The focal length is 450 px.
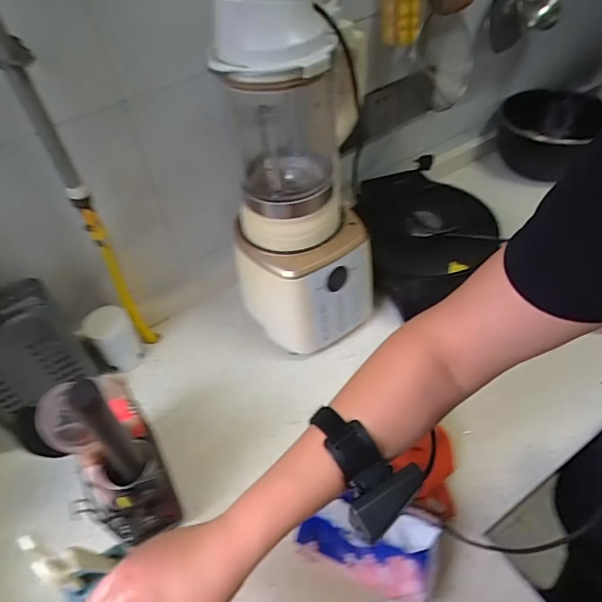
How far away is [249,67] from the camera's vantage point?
47.9cm

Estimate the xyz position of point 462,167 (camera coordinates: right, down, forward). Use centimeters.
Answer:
(37.4, -31.1, 106.3)

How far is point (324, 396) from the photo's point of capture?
720 mm

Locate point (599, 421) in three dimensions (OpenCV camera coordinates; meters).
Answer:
(0.416, 0.168, 0.636)

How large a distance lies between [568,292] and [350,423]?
0.221 meters

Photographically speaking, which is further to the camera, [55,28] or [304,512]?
[55,28]

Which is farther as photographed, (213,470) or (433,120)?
(433,120)

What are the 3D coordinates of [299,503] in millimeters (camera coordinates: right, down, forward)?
(-2, 162, 356)

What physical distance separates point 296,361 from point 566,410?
41.0 cm

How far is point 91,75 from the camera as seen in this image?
54.2 cm

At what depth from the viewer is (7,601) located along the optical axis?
0.537 meters

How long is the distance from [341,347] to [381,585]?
0.353 metres

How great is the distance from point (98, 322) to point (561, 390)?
0.743m

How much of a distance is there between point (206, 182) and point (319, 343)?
32.4cm

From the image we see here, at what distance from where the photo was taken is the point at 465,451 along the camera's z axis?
25.17 inches

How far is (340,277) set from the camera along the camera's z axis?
0.678 metres

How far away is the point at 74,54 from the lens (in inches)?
20.37

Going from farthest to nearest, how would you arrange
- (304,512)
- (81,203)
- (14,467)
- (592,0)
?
(592,0) > (14,467) > (81,203) > (304,512)

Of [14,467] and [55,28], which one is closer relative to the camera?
[55,28]

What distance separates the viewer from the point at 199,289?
0.845 metres

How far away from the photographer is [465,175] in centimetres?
108.5

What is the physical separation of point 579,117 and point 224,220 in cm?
85.8

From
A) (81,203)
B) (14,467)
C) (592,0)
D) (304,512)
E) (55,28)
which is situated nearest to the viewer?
(304,512)
